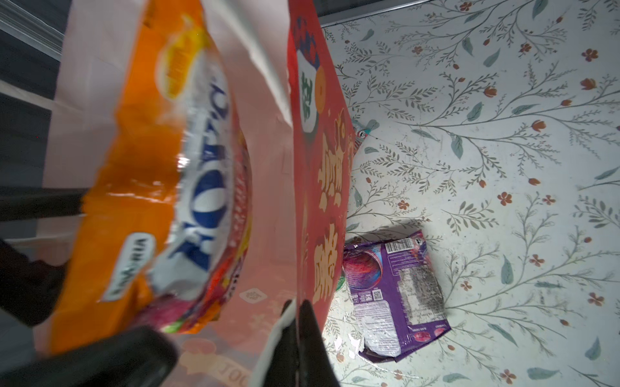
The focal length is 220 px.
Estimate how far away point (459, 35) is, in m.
0.352
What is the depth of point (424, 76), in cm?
35.9
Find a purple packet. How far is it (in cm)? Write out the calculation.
Pixel: (393, 288)
Edges: (353, 306), (441, 289)
Span in pixels = √((441 - 353)² + (306 - 289)²) = 90 px
True span ≈ 11.4 cm
Depth = focal length · true span / span in pixels = 220 · 11.4 / 90 = 27.9 cm
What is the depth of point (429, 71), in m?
0.358
